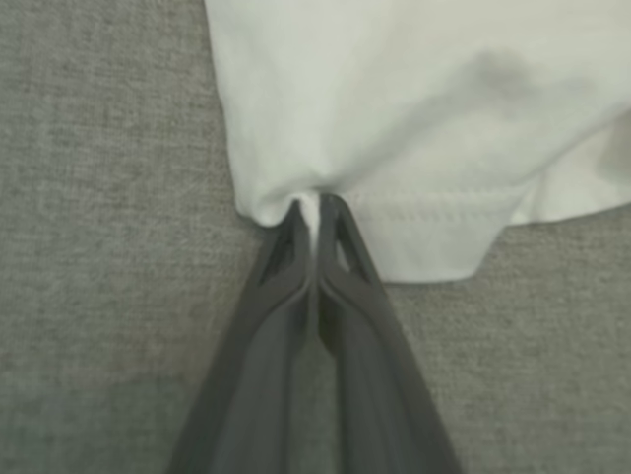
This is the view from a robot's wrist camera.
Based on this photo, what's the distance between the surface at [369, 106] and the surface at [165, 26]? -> 44 millimetres
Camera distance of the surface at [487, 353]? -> 96 millimetres
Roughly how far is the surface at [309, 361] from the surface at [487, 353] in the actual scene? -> 35 millimetres
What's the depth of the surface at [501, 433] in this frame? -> 95 millimetres
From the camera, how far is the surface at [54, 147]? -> 84 millimetres
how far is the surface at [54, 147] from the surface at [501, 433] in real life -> 98 millimetres
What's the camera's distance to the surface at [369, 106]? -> 92 millimetres
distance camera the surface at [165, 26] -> 92 millimetres
